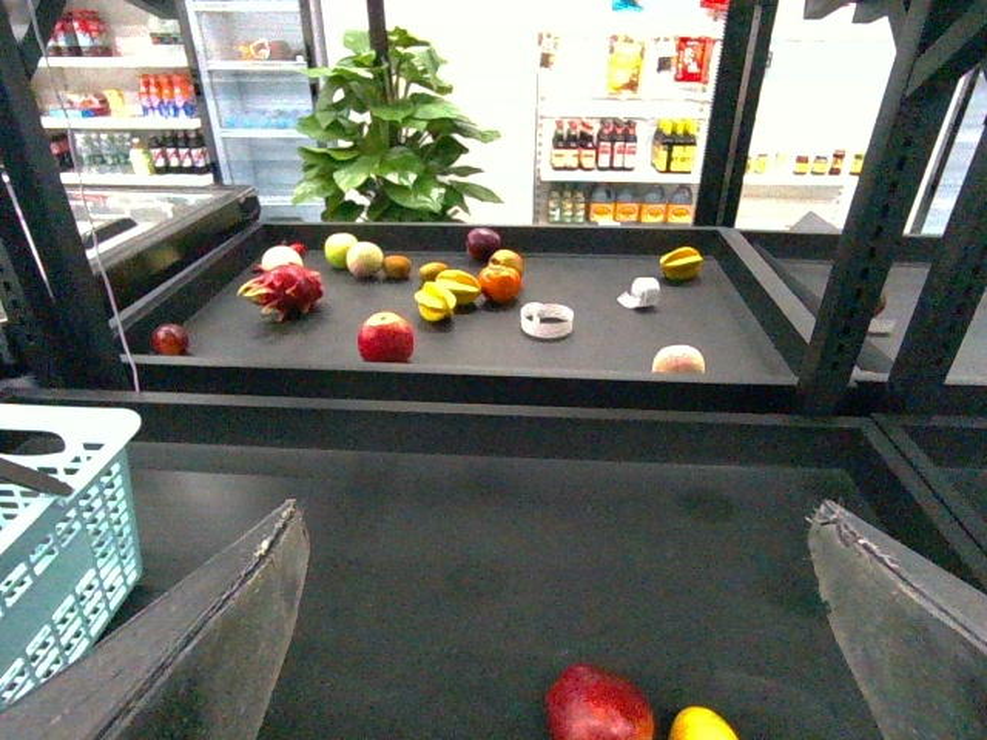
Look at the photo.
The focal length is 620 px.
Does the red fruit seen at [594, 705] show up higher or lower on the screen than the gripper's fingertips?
lower
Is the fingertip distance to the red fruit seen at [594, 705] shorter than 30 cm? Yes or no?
no
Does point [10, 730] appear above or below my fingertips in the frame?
below
